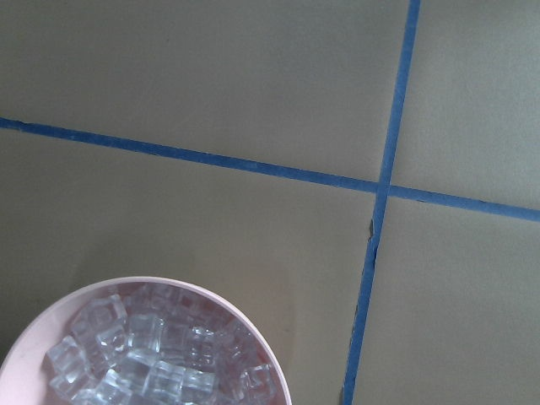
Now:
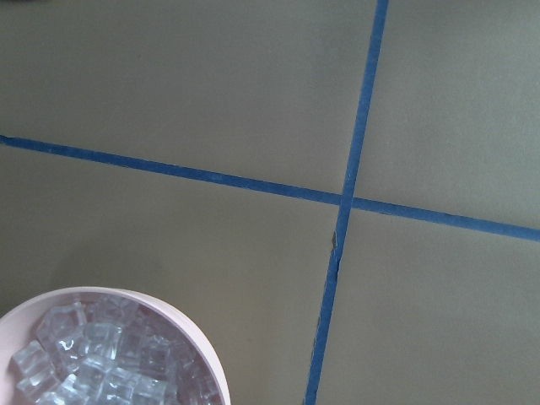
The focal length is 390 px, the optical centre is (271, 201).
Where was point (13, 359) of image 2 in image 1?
[48, 356]
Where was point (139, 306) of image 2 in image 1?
[182, 296]
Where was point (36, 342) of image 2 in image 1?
[70, 338]
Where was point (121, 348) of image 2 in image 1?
[163, 340]
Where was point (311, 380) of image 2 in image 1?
[350, 368]
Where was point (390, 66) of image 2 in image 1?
[424, 54]
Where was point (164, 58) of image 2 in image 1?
[195, 43]
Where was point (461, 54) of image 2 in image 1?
[493, 44]
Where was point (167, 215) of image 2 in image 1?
[200, 204]
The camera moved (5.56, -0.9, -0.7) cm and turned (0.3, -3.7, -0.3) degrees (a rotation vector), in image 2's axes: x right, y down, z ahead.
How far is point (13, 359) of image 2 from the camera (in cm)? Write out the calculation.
Same point in image 1: (48, 356)
Lens distortion: small
Corrected for the turn = (48, 356) rotated by (-0.3, 3.7, 0.3) degrees = (79, 352)
Disparity in x = 79 - 13 = 66 px
Pixels from centre = 79 - 271 = -192 px
Depth = (focal length · move right - pixels from centre · move ahead) / disparity = (390 · 5.56 - (-192) · (-0.7)) / 66 = (2168.4 - 134.4) / 66 = 2034 / 66 = 30.8 cm
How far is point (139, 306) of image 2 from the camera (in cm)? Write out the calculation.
Same point in image 1: (182, 296)
Lens distortion: small
Corrected for the turn = (182, 296) rotated by (-0.3, 3.7, 0.3) degrees = (208, 297)
Disparity in x = 208 - 139 = 69 px
Pixels from centre = 208 - 271 = -63 px
Depth = (focal length · move right - pixels from centre · move ahead) / disparity = (390 · 5.56 - (-63) · (-0.7)) / 69 = (2168.4 - 44.1) / 69 = 2124.3 / 69 = 30.8 cm
